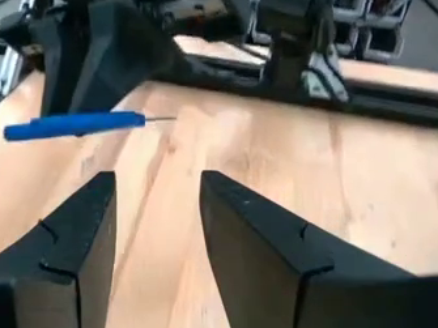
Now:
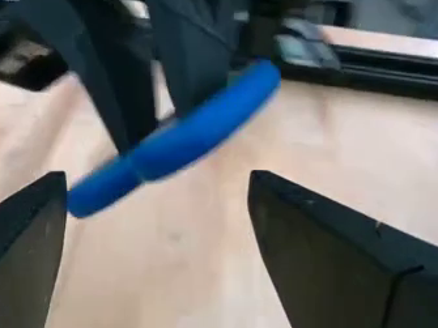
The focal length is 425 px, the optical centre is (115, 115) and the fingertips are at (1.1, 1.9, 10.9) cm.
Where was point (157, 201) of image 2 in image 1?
[191, 205]
